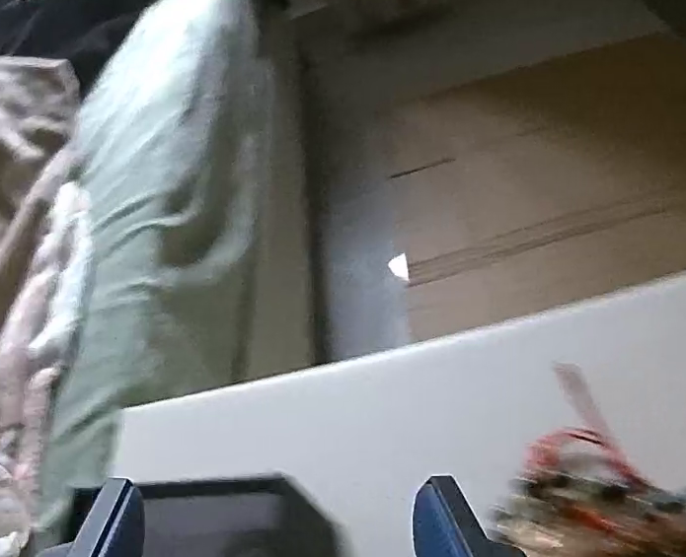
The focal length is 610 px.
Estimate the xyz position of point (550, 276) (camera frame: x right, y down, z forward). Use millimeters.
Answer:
(295, -7, 830)

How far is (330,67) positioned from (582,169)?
29.56 inches

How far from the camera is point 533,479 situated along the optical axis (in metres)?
0.218

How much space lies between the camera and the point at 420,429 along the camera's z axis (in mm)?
259

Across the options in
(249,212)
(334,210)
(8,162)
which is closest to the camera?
(8,162)

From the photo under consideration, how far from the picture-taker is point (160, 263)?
0.470m

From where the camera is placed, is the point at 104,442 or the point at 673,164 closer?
the point at 104,442

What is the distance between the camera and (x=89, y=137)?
0.639 m

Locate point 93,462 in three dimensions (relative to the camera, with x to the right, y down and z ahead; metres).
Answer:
(-0.149, 0.110, 0.331)

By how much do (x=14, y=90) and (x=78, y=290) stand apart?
293 millimetres

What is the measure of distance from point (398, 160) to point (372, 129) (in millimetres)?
132

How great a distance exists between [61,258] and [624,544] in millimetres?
443

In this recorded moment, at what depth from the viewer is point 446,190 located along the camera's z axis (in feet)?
3.359

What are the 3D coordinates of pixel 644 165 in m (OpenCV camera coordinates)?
(0.489, -0.191, 0.891)

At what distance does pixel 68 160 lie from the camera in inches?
21.93

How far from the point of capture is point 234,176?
2.300ft

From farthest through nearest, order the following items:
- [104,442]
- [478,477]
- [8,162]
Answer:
[8,162] > [104,442] > [478,477]

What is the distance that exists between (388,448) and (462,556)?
0.178 meters

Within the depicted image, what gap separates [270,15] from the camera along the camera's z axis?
116.5 cm

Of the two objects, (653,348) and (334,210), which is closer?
(653,348)

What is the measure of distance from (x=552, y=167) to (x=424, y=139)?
26.8cm

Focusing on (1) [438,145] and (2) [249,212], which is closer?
(2) [249,212]

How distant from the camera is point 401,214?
3.363 feet
